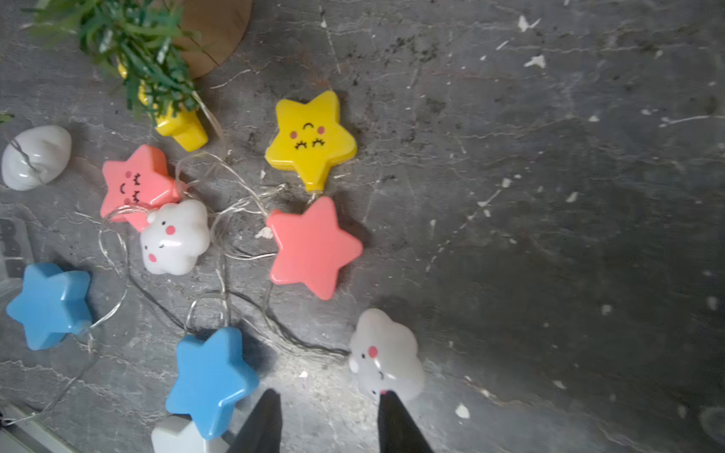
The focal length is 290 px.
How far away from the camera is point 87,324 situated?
186 mm

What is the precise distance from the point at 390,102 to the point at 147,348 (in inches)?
9.16

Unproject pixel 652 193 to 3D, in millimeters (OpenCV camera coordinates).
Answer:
(163, -17, 182)

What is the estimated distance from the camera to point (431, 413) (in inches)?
6.87

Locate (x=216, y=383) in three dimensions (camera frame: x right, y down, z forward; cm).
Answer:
(-8.9, 8.9, 16.2)

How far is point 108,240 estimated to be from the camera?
7.80 inches

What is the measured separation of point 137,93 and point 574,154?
0.834 ft

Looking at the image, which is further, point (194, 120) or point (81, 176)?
point (81, 176)

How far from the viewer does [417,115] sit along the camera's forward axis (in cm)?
19.3

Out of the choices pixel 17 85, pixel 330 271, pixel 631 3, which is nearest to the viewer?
pixel 330 271

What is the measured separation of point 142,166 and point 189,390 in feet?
0.469

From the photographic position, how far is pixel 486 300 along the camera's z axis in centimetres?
18.0

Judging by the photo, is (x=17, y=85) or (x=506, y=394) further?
(x=17, y=85)

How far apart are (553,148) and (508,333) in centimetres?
10.7

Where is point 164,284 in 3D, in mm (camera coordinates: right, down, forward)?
(-144, 39, 193)

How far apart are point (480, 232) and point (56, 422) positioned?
32.5 cm

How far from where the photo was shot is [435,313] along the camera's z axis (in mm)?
180

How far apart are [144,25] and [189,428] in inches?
8.47

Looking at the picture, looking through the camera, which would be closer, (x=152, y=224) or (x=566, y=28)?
(x=152, y=224)

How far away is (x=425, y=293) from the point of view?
0.597ft

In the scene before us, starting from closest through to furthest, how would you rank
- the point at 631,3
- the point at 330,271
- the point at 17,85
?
the point at 330,271 < the point at 631,3 < the point at 17,85

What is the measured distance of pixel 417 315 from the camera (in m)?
0.181

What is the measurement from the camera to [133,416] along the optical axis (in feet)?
0.601
